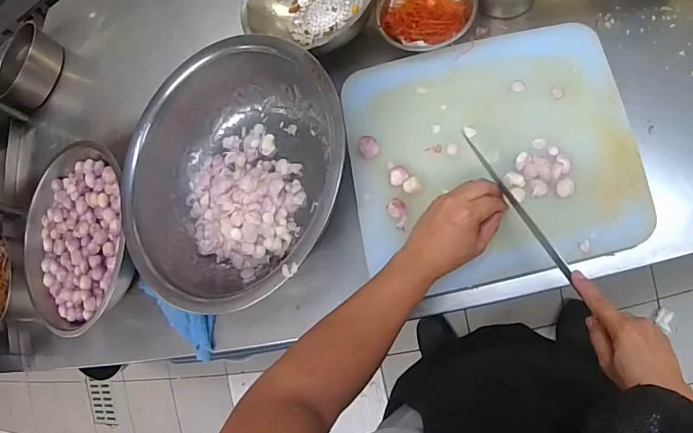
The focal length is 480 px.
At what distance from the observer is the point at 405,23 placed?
67.9 centimetres

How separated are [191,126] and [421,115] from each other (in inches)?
14.89

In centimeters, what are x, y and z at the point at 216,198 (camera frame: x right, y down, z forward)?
(-20.7, -2.7, 73.1)

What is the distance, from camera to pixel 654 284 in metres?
1.218

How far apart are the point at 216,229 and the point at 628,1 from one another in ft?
2.440

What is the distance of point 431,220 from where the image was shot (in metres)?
0.534

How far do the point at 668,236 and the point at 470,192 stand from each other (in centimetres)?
29.0

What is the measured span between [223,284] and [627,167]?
0.614m

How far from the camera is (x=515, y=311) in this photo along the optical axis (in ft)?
4.484

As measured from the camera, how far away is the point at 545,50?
0.602 m

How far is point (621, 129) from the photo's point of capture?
55.2 centimetres

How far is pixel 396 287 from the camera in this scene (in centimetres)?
50.6

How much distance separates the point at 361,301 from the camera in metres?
0.503

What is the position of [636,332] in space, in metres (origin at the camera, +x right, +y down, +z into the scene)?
(0.281, 0.120, 0.400)

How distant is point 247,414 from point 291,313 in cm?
32.4

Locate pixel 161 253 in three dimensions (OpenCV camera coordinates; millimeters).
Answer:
(-285, 54, 687)

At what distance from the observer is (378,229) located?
63.9cm

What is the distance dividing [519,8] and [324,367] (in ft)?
1.941
